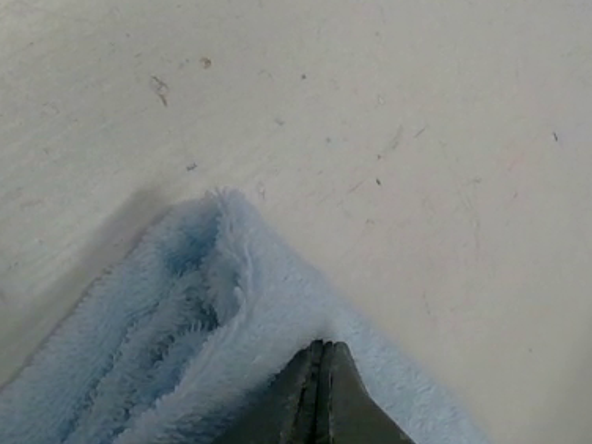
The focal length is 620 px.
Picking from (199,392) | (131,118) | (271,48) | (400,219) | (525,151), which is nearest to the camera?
(199,392)

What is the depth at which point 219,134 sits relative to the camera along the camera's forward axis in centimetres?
16.5

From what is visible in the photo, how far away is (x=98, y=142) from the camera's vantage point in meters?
0.146

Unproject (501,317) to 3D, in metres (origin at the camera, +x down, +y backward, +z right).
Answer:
(0.039, -0.242, 0.084)

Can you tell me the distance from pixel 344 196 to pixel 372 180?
0.043ft

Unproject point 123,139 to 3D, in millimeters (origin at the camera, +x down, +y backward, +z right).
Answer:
(-19, -150, -40)

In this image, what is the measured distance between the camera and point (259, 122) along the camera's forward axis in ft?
0.564

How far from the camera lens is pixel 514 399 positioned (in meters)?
0.249

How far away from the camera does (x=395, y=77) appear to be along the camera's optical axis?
0.669 ft

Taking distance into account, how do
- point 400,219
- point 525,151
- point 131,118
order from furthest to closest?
point 525,151 > point 400,219 > point 131,118

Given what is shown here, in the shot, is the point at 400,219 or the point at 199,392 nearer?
the point at 199,392

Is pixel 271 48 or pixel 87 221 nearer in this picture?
pixel 87 221

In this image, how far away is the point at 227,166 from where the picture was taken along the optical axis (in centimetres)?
16.6

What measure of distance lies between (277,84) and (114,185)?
0.181ft

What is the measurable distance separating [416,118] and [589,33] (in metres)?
0.134

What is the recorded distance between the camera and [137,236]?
15.2 cm

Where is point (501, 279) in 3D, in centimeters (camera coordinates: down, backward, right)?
(2.3, -24.2, 8.4)

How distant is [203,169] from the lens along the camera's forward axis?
162 millimetres

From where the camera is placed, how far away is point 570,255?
0.275 metres

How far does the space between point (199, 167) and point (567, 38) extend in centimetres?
19.7

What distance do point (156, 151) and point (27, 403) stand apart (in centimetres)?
6.3

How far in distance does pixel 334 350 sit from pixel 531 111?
16.8cm

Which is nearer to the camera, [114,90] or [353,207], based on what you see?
[114,90]
